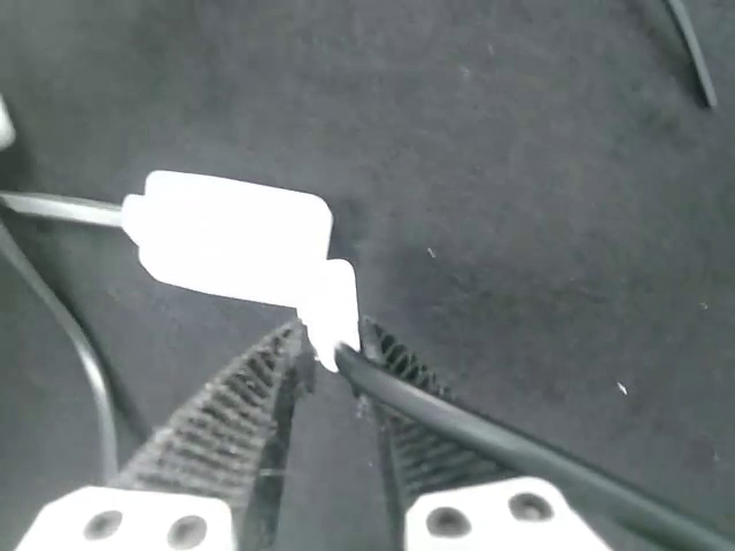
Operator: Give me the depth of pixel column 540, row 158.
Robot: Pixel column 540, row 158 sits 0.164 metres from the camera.
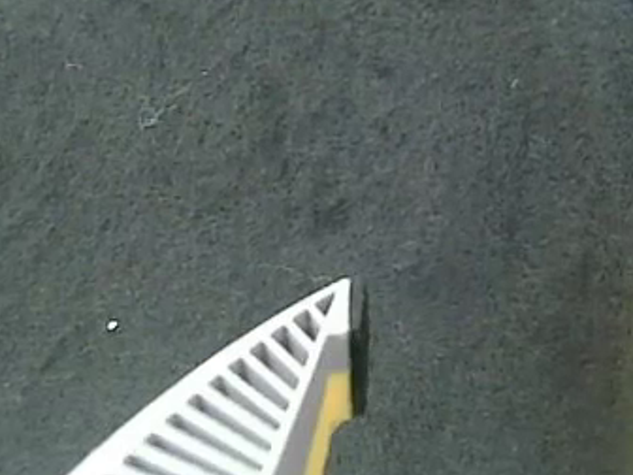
Operator: Give me the depth of pixel column 607, row 97.
Robot: Pixel column 607, row 97 sits 0.180 metres from the camera.
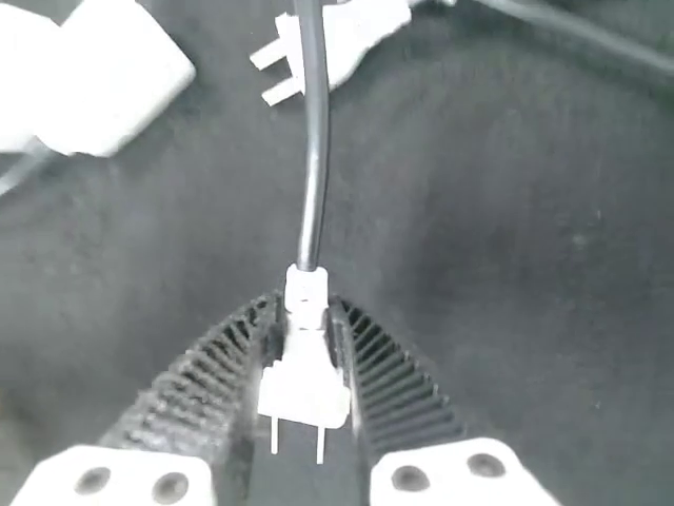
Operator: Give me the depth of pixel column 92, row 364.
Robot: Pixel column 92, row 364 sits 0.193 metres from the camera.
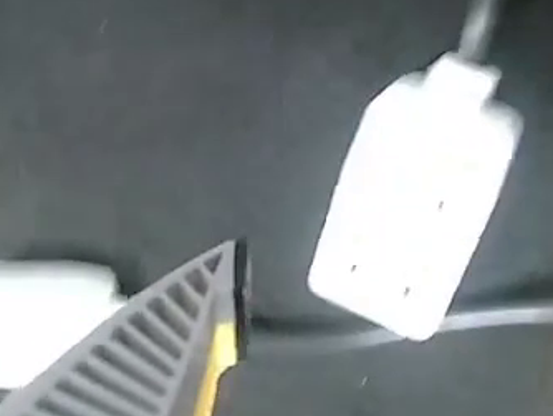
Operator: Give me the depth of the small white block located at column 32, row 317.
Robot: The small white block located at column 32, row 317 sits 0.231 metres from the camera.
